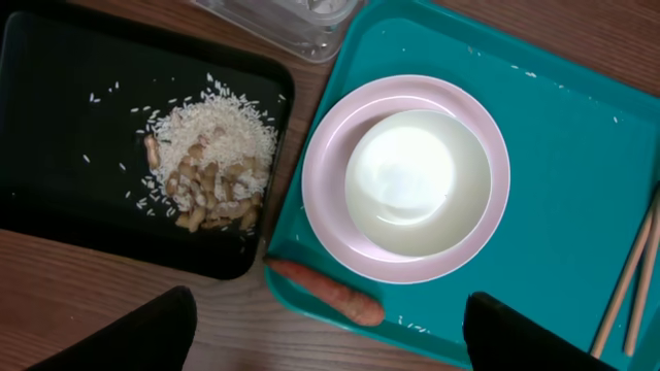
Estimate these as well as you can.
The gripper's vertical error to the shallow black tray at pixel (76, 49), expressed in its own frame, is 52 mm up.
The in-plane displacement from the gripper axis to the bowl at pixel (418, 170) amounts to 80 mm right and 50 mm down.
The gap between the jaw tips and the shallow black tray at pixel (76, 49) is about 332 mm.
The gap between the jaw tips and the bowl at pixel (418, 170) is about 232 mm.
